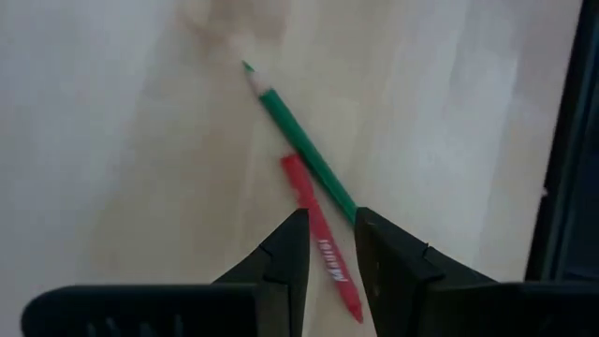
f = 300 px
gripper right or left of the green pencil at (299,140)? right
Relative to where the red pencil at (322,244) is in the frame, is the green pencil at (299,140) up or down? up
